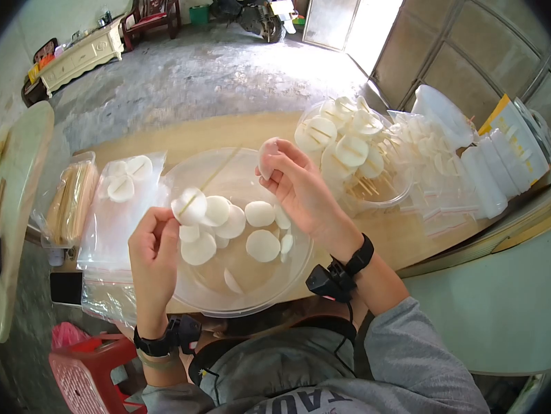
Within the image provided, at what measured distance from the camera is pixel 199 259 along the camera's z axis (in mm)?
330

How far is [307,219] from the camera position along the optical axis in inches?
9.74

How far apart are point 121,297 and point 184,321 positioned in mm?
159

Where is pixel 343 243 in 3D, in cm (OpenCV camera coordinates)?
(8.5, 4.6, 25.0)

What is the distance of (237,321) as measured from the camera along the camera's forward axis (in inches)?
32.65

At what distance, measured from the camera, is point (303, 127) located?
1.019 feet

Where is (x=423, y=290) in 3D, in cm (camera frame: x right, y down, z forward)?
(64.3, 35.9, 70.0)

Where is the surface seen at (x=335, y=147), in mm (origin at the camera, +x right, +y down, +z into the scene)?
(91, -91, 304)

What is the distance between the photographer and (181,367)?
0.246 meters

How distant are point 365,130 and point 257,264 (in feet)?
0.947

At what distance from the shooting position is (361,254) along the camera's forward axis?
255mm

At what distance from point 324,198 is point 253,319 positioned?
854 mm

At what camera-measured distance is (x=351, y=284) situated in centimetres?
24.9

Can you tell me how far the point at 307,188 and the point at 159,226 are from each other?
0.559 feet

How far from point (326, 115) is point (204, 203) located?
0.250m

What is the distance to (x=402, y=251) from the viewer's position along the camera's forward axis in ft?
1.262

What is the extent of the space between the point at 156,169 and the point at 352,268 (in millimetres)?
379

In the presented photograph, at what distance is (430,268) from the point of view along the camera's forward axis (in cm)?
67.3
